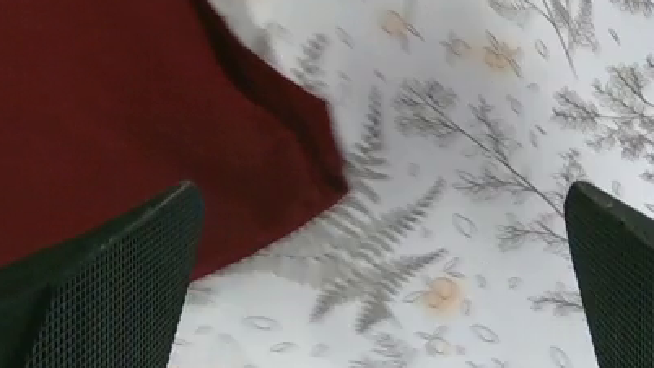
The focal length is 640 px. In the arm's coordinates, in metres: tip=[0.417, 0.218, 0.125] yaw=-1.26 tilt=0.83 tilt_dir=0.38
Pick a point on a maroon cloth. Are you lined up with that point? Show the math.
Maroon cloth: at (56, 75)
Where the gripper would land if it went straight down: (405, 152)
Error right in the image ≈ -0.130 m
Error up in the image ≈ 0.030 m
Image right, in the arm's axes = (cos(yaw), sin(yaw)) = (cos(-1.26), sin(-1.26)) = (0.306, -0.952)
Image up, in the arm's axes = (-sin(yaw), cos(yaw)) = (0.952, 0.306)
Move = error right × image right + error up × image up = -0.130 × (0.306, -0.952) + 0.030 × (0.952, 0.306) = (-0.011, 0.133) m
New position = tip + move = (0.417, 0.218) + (-0.011, 0.133) = (0.406, 0.351) m
Length of the move = √((-0.011)² + 0.133²) = 0.133 m
Lined up (within 0.02 m)? 0.133 ≥ 0.02, so no
